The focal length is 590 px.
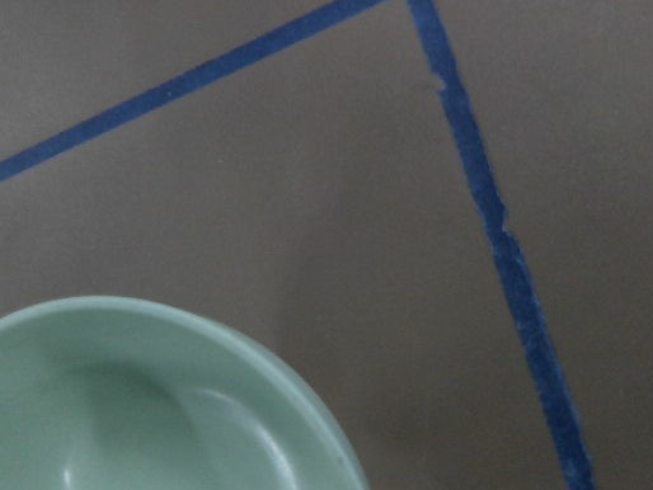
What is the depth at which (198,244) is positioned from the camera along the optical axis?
24.8 cm

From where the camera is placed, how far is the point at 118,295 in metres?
0.261

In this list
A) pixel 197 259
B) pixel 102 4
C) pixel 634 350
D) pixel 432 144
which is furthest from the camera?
pixel 102 4

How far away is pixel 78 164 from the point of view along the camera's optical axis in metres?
0.273

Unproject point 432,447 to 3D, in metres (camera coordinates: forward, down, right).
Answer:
(0.209, 0.072, 0.037)

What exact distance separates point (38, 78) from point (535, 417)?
0.876ft

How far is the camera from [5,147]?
0.290 m

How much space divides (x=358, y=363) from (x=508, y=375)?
0.176ft

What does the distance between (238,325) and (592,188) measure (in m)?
0.141

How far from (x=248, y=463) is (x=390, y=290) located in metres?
0.078

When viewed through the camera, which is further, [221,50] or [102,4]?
[102,4]

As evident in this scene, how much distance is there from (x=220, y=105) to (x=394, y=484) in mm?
164

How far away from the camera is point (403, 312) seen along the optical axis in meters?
0.215

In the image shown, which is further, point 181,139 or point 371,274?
point 181,139

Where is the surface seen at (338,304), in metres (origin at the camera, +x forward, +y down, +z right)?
(0.224, 0.022, 0.005)

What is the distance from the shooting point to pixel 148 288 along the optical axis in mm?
255

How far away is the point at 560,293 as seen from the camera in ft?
0.646

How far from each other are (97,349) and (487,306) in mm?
132

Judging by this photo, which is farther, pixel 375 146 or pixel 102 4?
pixel 102 4

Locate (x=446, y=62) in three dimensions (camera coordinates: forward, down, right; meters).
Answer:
(0.214, -0.067, 0.044)

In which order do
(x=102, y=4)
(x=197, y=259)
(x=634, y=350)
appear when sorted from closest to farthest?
1. (x=634, y=350)
2. (x=197, y=259)
3. (x=102, y=4)

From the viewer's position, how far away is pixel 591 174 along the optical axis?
0.641 ft

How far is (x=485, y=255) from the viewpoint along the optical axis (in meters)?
0.206
